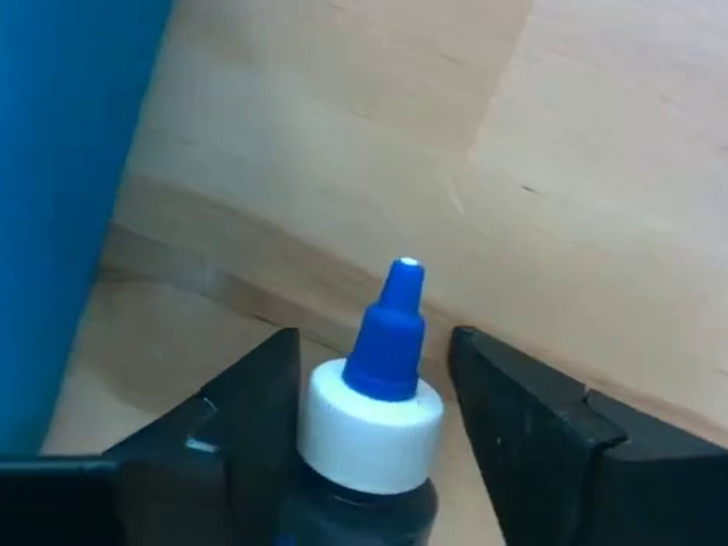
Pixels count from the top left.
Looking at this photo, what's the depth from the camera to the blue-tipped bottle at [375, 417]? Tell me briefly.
Its depth is about 8.5 centimeters.

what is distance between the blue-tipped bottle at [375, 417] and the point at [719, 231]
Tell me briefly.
Roughly 7.6 centimeters.

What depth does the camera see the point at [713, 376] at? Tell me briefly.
Roughly 10.4 centimeters from the viewpoint.

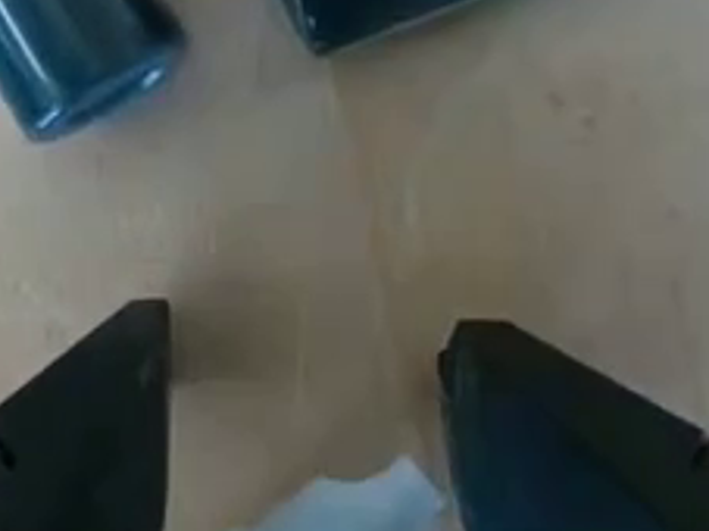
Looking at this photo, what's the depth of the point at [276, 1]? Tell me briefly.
Its depth is about 10.7 centimeters.

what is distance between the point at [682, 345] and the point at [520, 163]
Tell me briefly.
Roughly 2.6 centimeters.

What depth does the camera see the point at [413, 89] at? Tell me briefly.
Roughly 10.8 centimeters from the viewpoint.

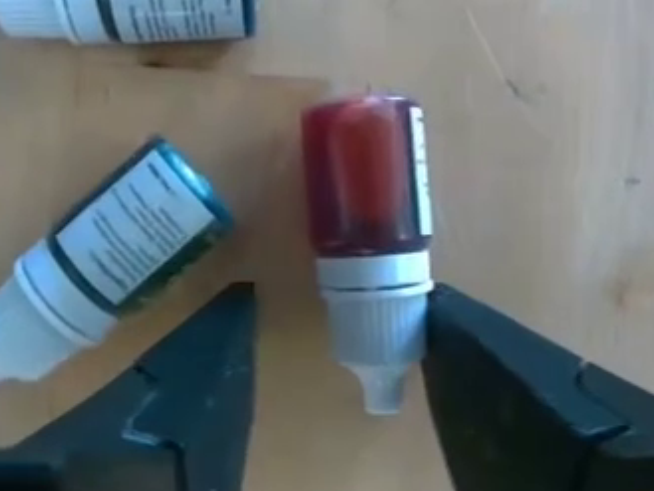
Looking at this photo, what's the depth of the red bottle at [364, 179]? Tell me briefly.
Its depth is about 9.2 centimeters.

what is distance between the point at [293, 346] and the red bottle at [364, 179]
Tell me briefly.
Roughly 3.2 centimeters.

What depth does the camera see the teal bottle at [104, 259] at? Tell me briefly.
Roughly 9.0 centimeters from the viewpoint.

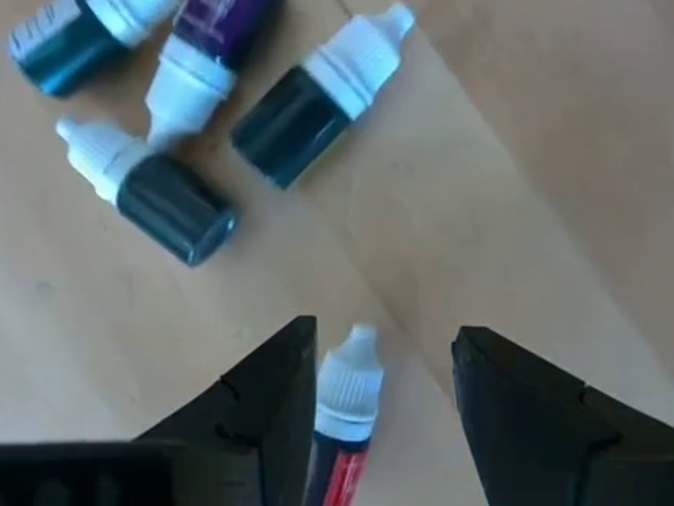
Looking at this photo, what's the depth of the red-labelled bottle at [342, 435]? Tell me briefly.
Its depth is about 12.1 centimeters.

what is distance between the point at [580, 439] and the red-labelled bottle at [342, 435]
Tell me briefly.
Roughly 7.0 centimeters.

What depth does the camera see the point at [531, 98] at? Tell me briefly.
Roughly 12.2 centimeters from the viewpoint.

